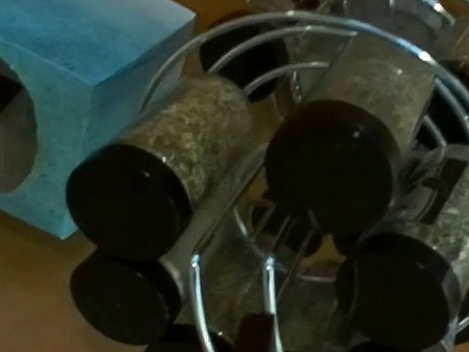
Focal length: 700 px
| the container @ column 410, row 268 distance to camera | 23.9 cm |
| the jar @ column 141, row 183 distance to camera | 24.7 cm |
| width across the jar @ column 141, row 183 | 3.8 cm |
